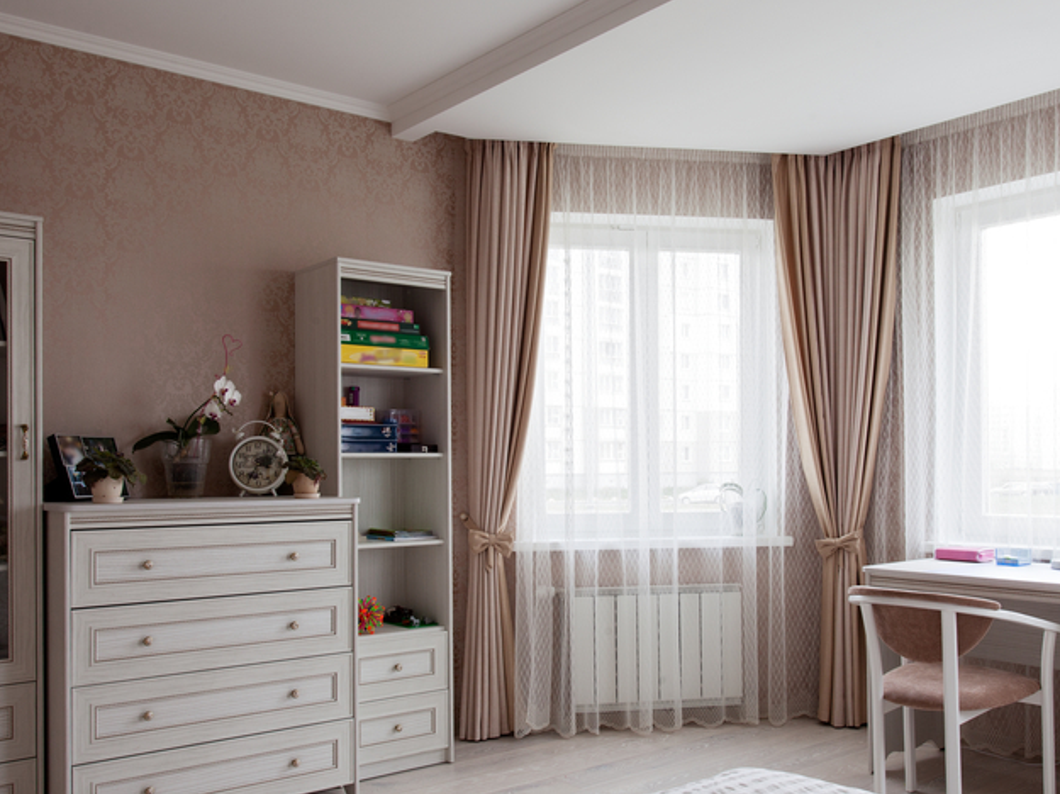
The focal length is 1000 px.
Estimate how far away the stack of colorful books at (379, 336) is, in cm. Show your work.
Edge pixels: (339, 339), (428, 339)
Actual size ≈ 34.8 cm
Size in the image = 428 - 339 = 89 px
Distance from the camera = focal length × actual size / size in the image = 1000 × 34.8 / 89 = 391.0 cm
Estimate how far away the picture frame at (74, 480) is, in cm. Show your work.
Edge pixels: (47, 446), (116, 446)
Actual size ≈ 21.9 cm
Size in the image = 116 - 47 = 69 px
Distance from the camera = focal length × actual size / size in the image = 1000 × 21.9 / 69 = 317.4 cm
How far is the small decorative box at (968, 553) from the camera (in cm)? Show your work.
Edge pixels: (934, 552), (995, 555)
Actual size ≈ 23.6 cm
Size in the image = √((995 - 934)² + (555 - 552)²) = 61 px
Distance from the camera = focal length × actual size / size in the image = 1000 × 23.6 / 61 = 386.9 cm
